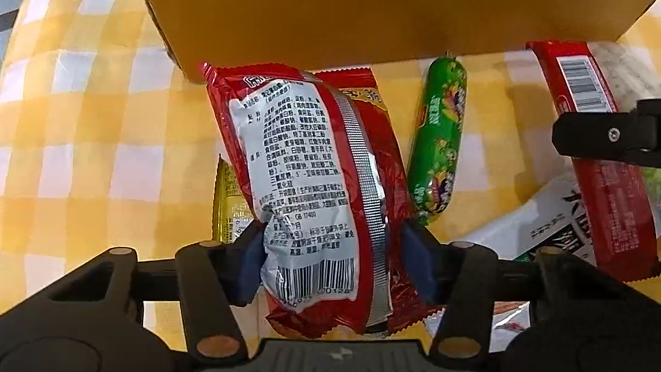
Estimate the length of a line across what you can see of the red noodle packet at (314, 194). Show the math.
Actual size ~ 5.8 cm
Endpoints: (252, 211), (403, 170)
Size in the image = sqrt((403 - 252)**2 + (211 - 170)**2) = 156 px
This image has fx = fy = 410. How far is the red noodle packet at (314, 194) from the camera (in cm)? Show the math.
Distance from the camera = focal length * actual size / size in the image = 410 * 5.8 / 156 = 15.2 cm
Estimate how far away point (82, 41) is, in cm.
22.3
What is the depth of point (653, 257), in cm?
13.1
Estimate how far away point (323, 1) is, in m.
0.17
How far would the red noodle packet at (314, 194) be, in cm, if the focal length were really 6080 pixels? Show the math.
Distance from the camera = focal length * actual size / size in the image = 6080 * 5.8 / 156 = 226.1 cm
